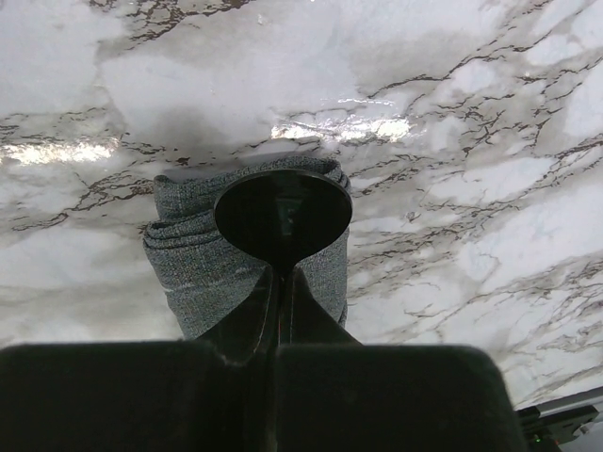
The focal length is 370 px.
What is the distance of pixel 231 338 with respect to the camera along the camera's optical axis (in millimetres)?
78

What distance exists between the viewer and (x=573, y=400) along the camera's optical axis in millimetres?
419

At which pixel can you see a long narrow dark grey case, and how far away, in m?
(198,264), 0.157 m

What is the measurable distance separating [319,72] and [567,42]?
11.6 centimetres

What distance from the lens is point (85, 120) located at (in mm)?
131

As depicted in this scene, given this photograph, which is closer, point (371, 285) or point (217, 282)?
point (217, 282)

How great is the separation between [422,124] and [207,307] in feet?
0.42

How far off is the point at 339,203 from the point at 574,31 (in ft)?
0.45

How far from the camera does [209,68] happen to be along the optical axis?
13.2 centimetres

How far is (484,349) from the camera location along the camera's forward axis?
0.988 feet

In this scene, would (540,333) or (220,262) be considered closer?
(220,262)

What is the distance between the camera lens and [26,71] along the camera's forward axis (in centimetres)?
11.9

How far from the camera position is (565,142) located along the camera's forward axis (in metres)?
0.20

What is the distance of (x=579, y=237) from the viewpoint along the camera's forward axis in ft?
0.81

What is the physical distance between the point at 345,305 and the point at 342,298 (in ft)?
0.04

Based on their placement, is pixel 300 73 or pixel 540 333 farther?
pixel 540 333

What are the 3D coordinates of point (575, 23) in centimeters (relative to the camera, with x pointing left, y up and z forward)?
(-11.8, 9.0, 15.9)

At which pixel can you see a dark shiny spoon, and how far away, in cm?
[280,215], 13.0 cm

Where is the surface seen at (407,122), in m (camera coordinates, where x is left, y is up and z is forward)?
(-0.046, 0.048, 0.165)
